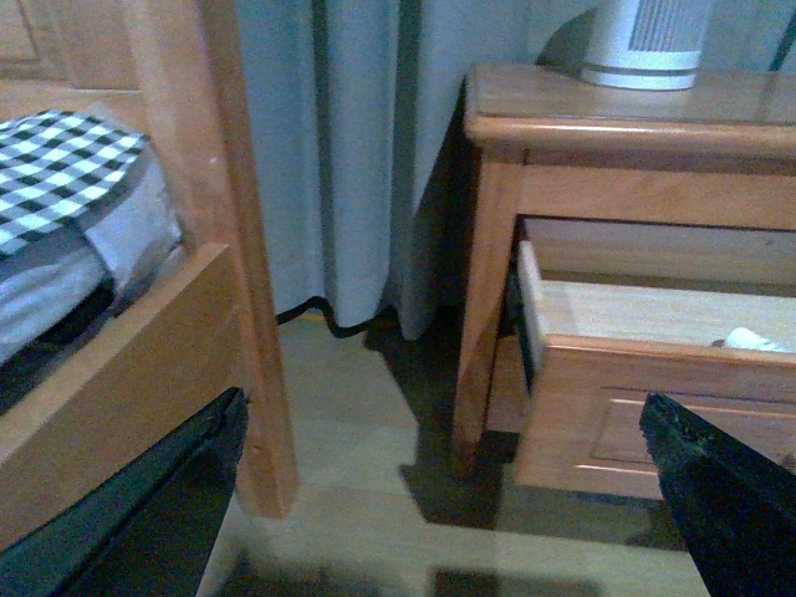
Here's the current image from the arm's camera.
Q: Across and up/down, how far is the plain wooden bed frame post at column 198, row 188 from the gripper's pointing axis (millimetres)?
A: The alignment correction needed for the plain wooden bed frame post at column 198, row 188 in the end effector's frame is 169 millimetres to the left and 48 millimetres down.
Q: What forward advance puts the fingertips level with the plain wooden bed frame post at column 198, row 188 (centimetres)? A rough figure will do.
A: The plain wooden bed frame post at column 198, row 188 is 31 centimetres ahead.
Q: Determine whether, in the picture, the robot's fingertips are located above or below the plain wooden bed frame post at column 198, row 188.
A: In the picture, the robot's fingertips are below the plain wooden bed frame post at column 198, row 188.
